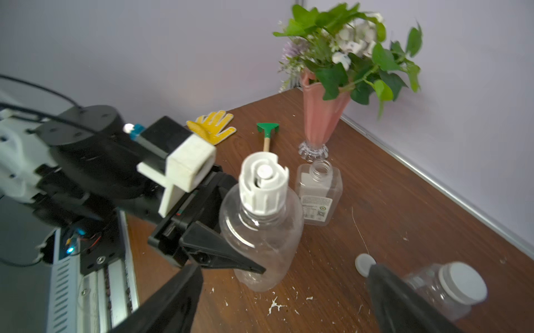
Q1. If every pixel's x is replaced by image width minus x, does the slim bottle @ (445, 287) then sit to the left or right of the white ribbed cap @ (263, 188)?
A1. left

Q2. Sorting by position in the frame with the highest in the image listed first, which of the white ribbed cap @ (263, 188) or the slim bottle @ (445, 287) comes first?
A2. the white ribbed cap

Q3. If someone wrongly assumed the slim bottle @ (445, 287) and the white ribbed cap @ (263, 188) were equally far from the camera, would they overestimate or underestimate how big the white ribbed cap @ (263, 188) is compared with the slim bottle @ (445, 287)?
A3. overestimate

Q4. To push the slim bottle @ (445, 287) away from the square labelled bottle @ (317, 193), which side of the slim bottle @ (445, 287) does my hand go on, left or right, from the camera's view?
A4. left

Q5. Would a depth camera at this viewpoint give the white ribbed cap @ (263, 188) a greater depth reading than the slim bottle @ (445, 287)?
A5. no

